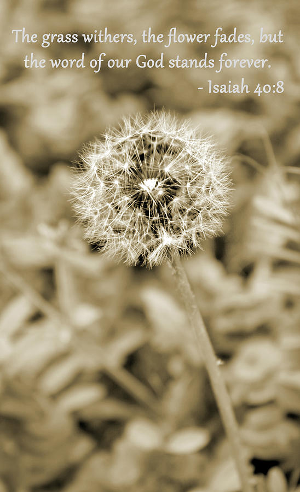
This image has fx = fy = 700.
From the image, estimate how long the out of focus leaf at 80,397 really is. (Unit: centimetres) 2
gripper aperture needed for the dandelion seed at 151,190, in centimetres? 4
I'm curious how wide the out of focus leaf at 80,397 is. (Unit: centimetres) 1
